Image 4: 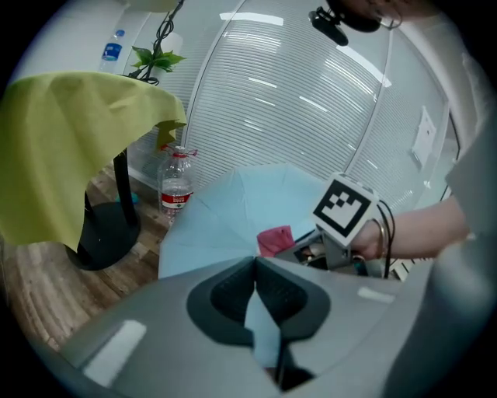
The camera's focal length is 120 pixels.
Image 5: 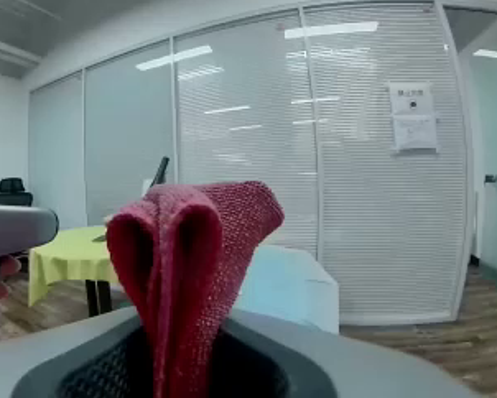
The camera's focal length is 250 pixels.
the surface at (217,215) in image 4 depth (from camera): 0.369 meters
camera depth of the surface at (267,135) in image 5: 1.926 meters
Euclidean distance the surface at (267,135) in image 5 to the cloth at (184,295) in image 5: 1.923 meters
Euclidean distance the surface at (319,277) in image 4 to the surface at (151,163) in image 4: 1.305 meters
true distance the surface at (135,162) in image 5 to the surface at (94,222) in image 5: 0.856 meters
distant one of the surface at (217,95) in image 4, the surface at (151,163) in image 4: the surface at (151,163) in image 4
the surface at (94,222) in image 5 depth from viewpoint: 2.299 meters
